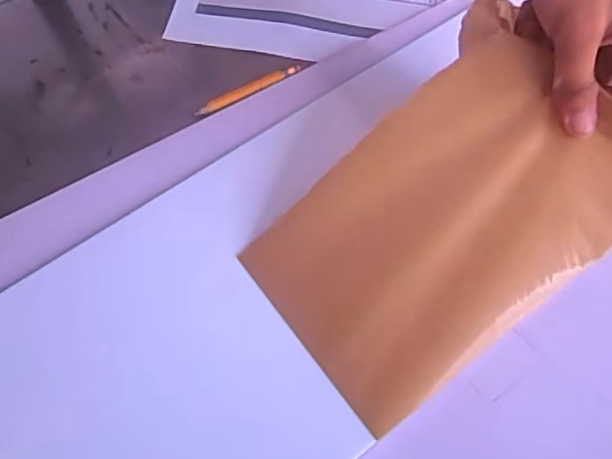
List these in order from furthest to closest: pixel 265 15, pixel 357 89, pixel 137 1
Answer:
pixel 137 1 → pixel 265 15 → pixel 357 89

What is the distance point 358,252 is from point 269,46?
20.4 centimetres

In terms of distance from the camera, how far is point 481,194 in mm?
309

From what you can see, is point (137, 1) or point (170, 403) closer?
point (170, 403)

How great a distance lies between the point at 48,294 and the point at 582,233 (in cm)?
30.6

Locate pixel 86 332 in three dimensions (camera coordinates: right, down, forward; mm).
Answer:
(-132, 62, 330)

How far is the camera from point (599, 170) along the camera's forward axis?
0.298m

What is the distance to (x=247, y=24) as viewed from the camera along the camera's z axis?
44.3 cm

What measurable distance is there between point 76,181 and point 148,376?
0.136m

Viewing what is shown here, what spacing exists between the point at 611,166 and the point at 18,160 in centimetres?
36.5

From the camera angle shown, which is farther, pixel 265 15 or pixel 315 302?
pixel 265 15

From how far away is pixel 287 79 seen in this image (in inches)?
16.01

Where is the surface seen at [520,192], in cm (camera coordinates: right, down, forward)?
(11.7, -2.0, 30.4)

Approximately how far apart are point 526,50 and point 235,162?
7.42 inches

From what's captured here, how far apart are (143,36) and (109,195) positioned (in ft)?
0.487

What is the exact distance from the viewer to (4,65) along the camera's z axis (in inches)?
16.08

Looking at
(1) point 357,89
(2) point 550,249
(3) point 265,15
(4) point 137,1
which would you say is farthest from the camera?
(4) point 137,1

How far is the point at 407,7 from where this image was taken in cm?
45.2

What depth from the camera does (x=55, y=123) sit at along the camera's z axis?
38.8cm

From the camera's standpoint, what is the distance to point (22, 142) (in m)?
0.379

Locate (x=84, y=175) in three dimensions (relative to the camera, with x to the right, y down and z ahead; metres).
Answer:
(-0.148, -0.036, 0.365)

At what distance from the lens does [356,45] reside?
0.428m

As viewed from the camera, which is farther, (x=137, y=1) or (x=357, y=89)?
(x=137, y=1)
